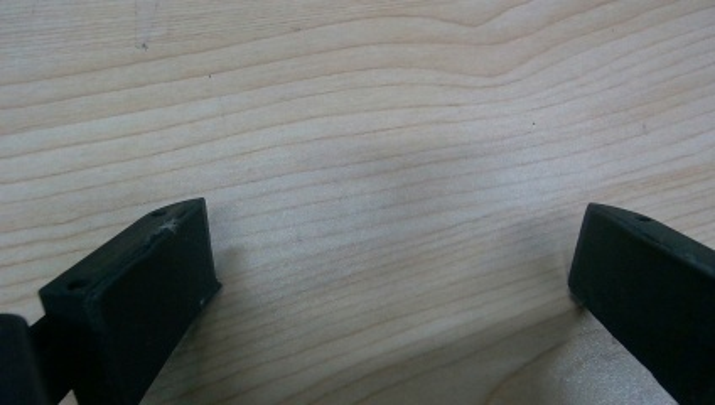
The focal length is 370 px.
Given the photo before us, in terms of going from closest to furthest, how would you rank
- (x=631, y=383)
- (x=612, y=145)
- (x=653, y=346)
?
(x=653, y=346)
(x=631, y=383)
(x=612, y=145)

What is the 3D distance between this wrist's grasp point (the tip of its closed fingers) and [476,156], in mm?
36

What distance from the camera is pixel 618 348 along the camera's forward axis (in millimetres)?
99

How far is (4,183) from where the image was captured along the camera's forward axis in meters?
0.114

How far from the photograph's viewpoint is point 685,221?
10.9 cm

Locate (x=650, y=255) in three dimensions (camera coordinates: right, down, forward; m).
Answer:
(0.055, 0.010, 0.068)

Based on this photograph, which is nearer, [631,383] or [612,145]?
[631,383]

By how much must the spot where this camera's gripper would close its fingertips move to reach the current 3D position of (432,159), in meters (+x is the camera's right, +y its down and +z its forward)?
(0.014, -0.021, 0.003)

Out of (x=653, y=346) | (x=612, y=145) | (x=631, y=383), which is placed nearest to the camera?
(x=653, y=346)

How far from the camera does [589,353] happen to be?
98 mm

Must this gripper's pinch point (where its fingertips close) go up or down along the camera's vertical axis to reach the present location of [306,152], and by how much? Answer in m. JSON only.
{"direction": "up", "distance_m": 0.024}

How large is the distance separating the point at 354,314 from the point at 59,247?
8.8 centimetres

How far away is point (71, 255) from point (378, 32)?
0.125 meters

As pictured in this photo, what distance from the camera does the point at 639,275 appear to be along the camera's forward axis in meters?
0.070

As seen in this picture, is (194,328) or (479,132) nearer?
(194,328)

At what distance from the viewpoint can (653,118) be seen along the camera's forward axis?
0.121 meters

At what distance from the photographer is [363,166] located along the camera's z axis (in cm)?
11.6

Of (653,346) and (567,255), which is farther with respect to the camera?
(567,255)

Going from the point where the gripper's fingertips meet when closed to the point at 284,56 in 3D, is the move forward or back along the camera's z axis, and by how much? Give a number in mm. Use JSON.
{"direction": "forward", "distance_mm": 20}

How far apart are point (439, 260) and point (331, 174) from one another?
0.137 feet

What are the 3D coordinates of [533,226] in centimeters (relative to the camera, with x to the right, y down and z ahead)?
(5.3, 0.7, 11.0)

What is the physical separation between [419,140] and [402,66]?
0.031 m

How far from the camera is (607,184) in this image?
0.112 meters

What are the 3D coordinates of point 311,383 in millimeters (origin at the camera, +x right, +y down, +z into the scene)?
(-12, 47, 95)

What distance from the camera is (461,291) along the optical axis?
0.339 ft

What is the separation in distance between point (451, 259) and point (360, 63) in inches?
2.99

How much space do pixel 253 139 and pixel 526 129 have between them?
90 mm
